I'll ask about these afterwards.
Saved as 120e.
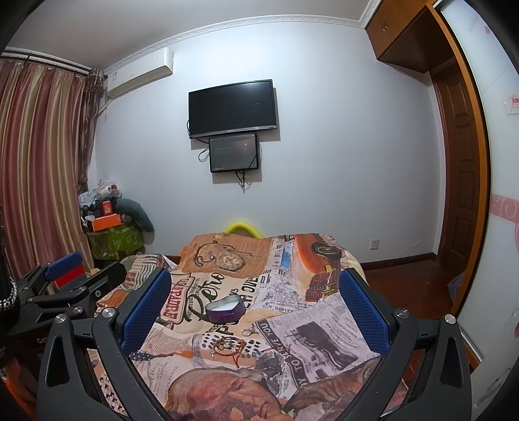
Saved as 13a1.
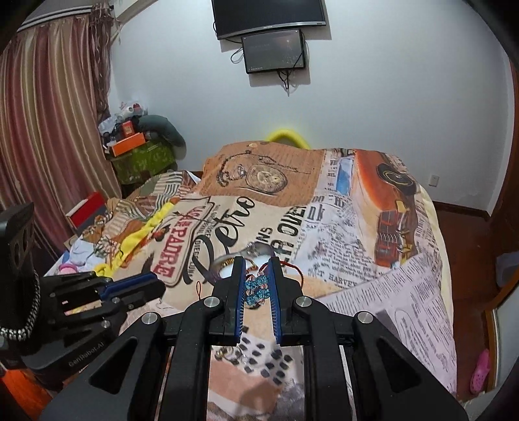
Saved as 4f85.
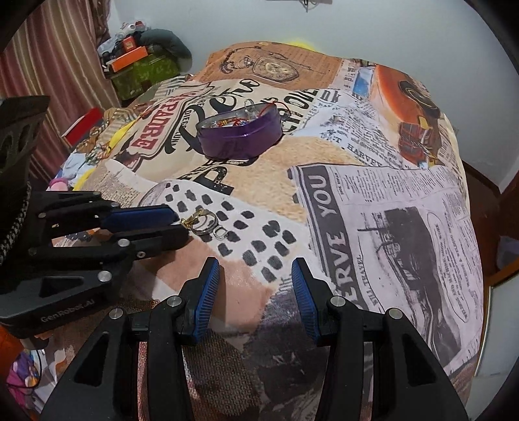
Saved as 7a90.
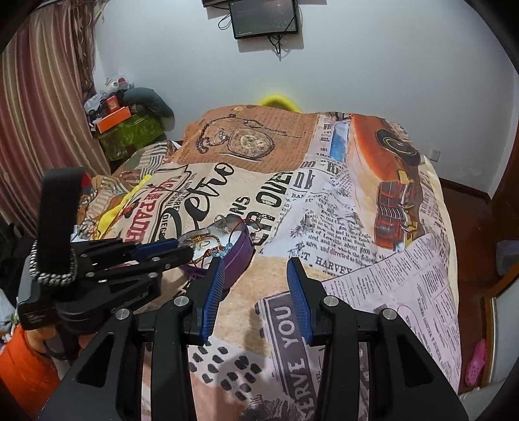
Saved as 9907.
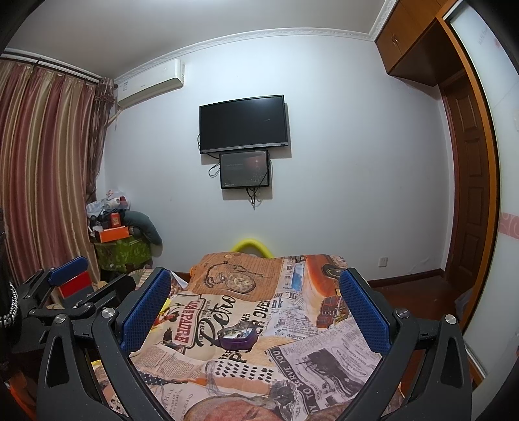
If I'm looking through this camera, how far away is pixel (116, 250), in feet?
4.7 feet
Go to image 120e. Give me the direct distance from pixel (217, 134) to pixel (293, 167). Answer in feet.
2.2 feet
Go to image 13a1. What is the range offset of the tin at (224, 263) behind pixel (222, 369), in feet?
0.5 feet
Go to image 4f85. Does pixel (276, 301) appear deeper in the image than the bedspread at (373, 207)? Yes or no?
no
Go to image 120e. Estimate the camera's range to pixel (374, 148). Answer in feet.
4.7 feet
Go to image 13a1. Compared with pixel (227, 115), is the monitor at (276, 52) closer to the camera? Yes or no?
yes
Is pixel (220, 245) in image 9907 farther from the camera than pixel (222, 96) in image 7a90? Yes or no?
yes
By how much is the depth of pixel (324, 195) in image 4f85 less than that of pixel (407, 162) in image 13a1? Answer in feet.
3.1 feet
